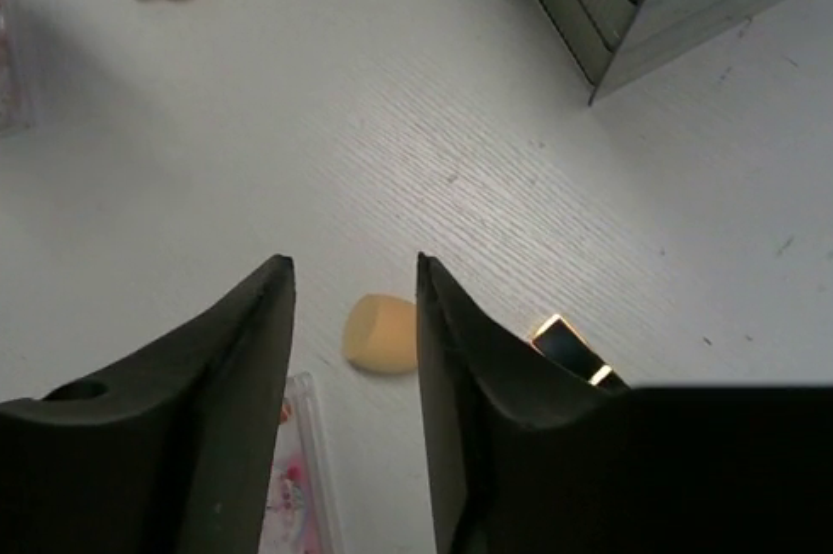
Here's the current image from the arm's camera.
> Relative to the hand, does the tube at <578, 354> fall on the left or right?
The tube at <578, 354>? right.
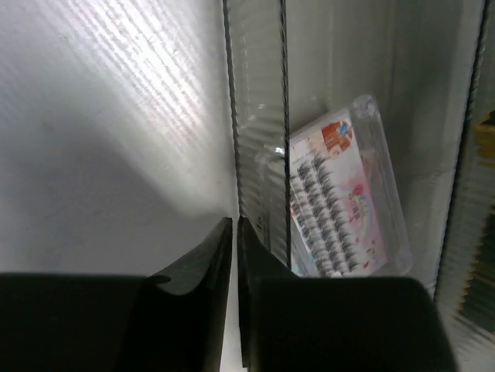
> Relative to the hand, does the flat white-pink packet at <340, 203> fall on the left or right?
The flat white-pink packet at <340, 203>? right.
